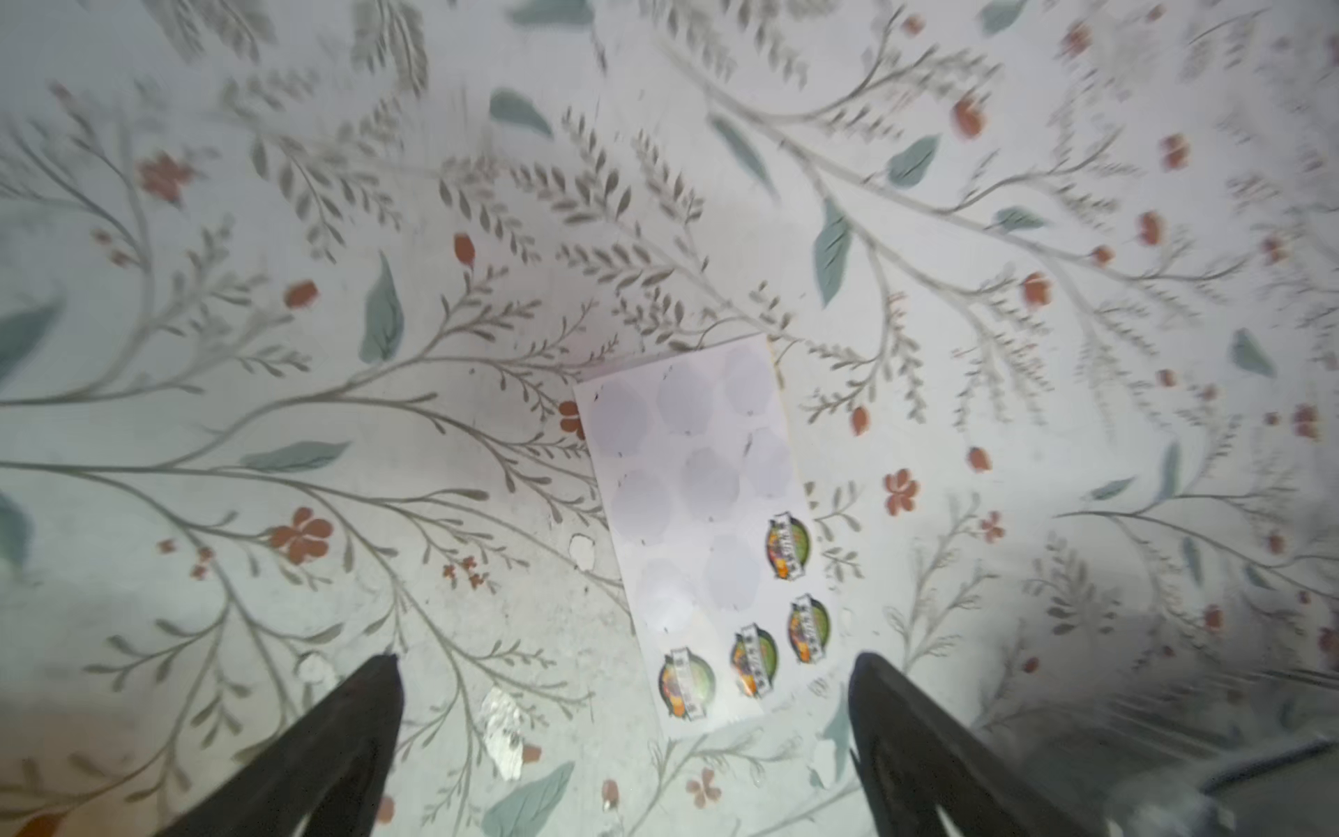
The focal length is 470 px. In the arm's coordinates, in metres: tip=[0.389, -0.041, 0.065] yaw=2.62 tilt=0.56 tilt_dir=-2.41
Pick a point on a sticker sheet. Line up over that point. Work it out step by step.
Sticker sheet: pixel (732, 602)
Going straight down, the gripper lands at: (603, 590)
Offset right in the image ≈ 0.044 m
Offset up in the image ≈ -0.007 m
Image right, in the arm's axes = (cos(yaw), sin(yaw)) = (cos(2.62), sin(2.62)) = (-0.867, 0.498)
Image up, in the arm's axes = (-sin(yaw), cos(yaw)) = (-0.498, -0.867)
Move = offset right × image right + offset up × image up = 0.044 × (-0.867, 0.498) + (-0.007) × (-0.498, -0.867) = (-0.035, 0.028) m
Goal = tip + move = (0.389, -0.041) + (-0.035, 0.028) = (0.354, -0.013) m
Length of the move = √((-0.035)² + 0.028²) = 0.045 m
Already lined up (within 0.02 m)? 0.045 ≥ 0.02, so no
